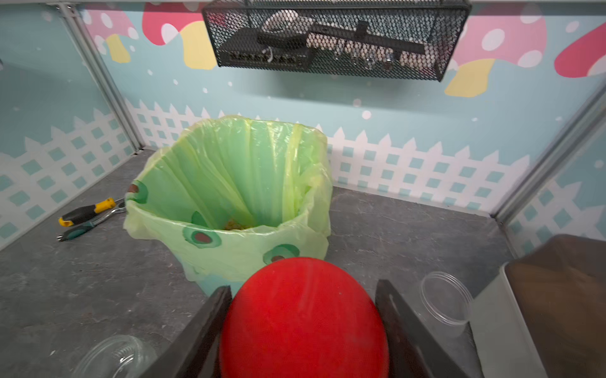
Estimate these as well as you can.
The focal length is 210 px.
> Of point (274, 177) and point (109, 263), which lies nearer to the camera?
Point (274, 177).
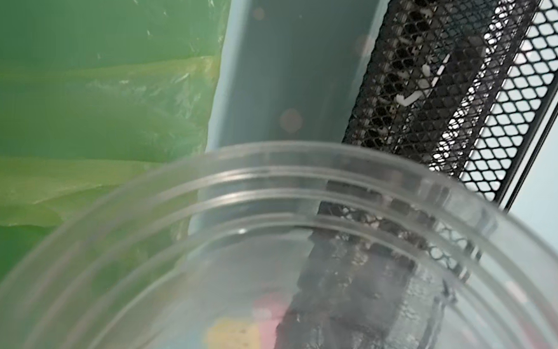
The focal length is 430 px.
> Of point (70, 19) and point (483, 140), which lies nearer to the camera?
Point (70, 19).
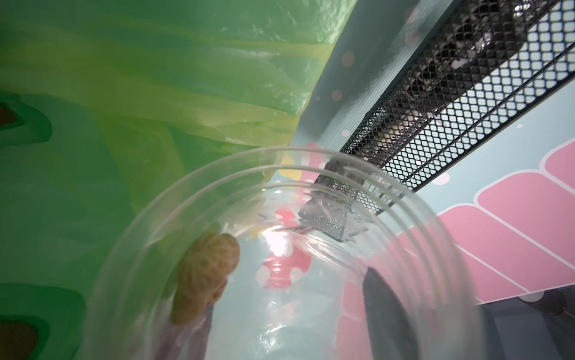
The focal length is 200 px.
> Of point (137, 337) and point (390, 123), which lies nearer to the camera?
Point (137, 337).
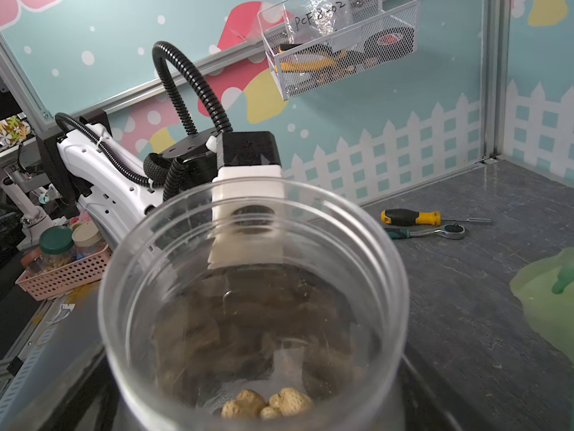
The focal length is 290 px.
> Of point (62, 143) and point (132, 401), which lies nearer to the camera?
Point (132, 401).
